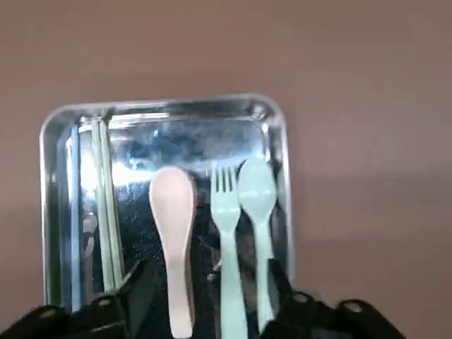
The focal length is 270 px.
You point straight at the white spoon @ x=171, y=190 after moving 0.039 m to the left and 0.029 m up.
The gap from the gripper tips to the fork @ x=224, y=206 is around 0.086 m.
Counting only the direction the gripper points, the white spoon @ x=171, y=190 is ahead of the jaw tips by 0.082 m.
